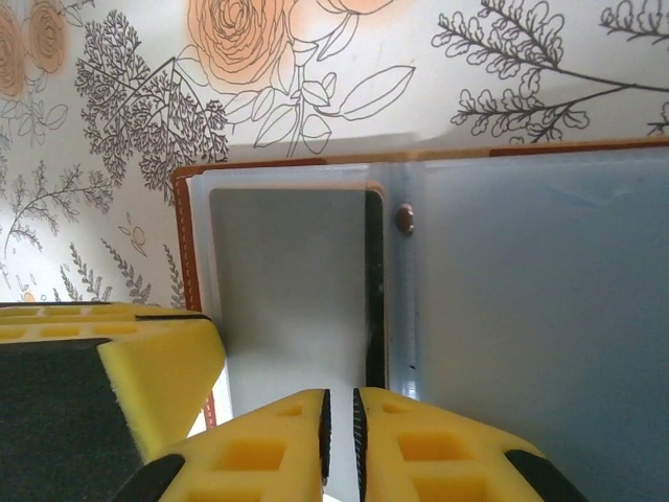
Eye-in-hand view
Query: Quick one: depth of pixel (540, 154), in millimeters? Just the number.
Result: 79
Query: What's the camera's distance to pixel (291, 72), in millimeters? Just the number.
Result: 106
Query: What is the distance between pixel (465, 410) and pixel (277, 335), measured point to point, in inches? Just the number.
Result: 2.1
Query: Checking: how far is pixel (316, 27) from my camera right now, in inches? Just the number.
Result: 3.9
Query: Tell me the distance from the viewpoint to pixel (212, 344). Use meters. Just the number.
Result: 0.119
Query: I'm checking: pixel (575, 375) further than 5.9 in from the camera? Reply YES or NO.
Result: NO
